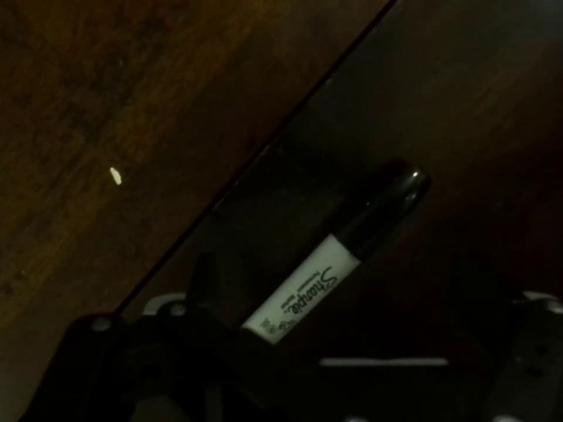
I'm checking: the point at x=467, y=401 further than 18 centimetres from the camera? nope
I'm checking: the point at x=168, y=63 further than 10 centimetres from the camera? yep
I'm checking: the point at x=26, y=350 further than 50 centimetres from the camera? nope
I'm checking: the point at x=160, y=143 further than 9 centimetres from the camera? yep
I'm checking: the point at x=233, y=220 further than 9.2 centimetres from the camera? yep
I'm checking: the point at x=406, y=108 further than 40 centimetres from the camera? nope
